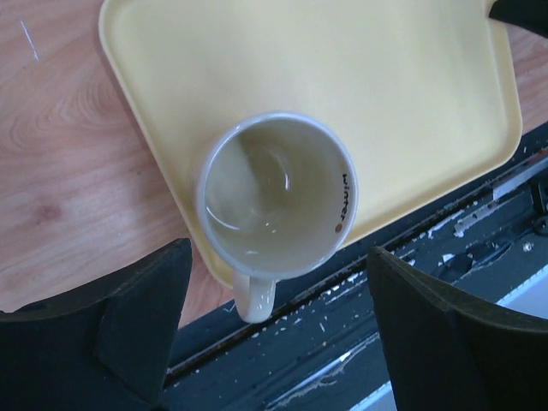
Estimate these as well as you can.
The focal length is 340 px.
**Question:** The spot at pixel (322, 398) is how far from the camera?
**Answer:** 29.5 cm

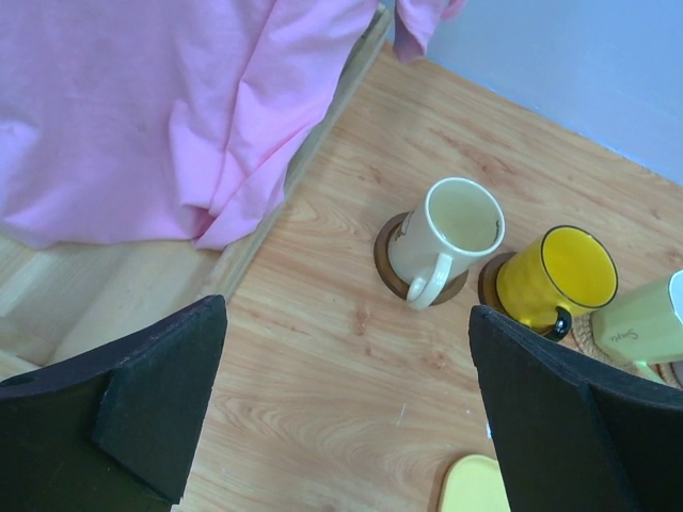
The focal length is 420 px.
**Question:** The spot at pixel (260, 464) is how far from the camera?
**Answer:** 34.3 cm

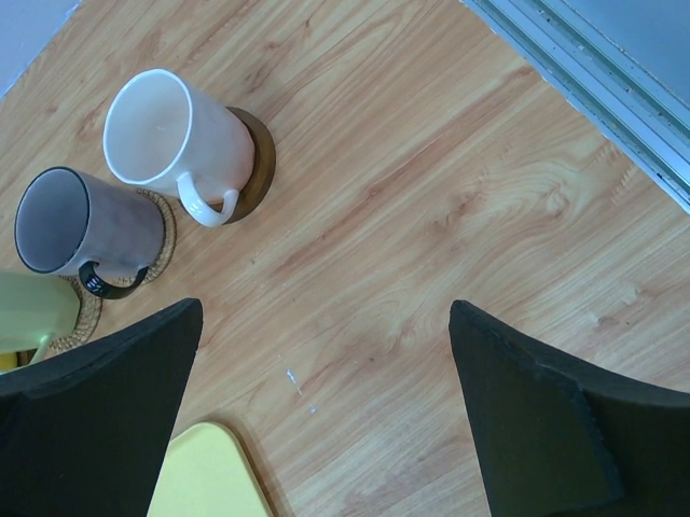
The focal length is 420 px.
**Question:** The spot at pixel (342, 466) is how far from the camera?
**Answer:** 31.8 cm

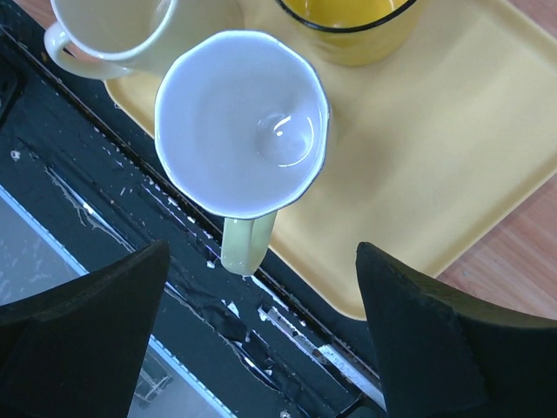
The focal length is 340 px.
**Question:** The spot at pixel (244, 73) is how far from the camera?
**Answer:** 17.6 cm

